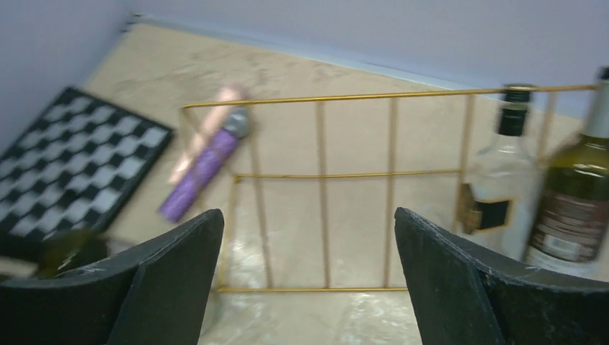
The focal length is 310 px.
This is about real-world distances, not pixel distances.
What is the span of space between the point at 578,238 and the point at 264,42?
2.145 ft

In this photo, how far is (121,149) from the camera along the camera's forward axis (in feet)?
1.959

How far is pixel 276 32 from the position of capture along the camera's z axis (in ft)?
2.212

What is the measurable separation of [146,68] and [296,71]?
35.2 cm

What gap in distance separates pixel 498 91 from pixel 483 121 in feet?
0.801

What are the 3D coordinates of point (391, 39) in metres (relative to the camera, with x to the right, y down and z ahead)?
(0.152, -0.257, 0.581)

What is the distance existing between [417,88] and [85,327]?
2.067ft

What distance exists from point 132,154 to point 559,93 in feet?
2.601

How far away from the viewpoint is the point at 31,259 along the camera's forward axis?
11.74 inches

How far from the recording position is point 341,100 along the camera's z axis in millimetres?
610

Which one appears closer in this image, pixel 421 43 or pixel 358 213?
pixel 358 213

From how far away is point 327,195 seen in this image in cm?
53.3

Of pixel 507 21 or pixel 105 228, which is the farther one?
pixel 105 228

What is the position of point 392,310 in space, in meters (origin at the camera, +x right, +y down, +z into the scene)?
(0.119, 0.193, 0.449)

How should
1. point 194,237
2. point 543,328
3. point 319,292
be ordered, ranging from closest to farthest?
point 543,328
point 194,237
point 319,292

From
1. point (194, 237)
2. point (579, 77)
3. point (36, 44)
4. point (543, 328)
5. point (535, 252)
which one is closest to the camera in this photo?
point (543, 328)

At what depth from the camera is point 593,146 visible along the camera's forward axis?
1.062 ft

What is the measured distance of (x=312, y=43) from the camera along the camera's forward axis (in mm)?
661

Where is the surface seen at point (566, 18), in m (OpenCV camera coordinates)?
(0.363, -0.225, 0.437)

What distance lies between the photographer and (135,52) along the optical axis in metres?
0.740

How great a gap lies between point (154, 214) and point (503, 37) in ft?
2.164

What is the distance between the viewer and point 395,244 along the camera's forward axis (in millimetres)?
485

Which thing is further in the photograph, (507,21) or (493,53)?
(493,53)
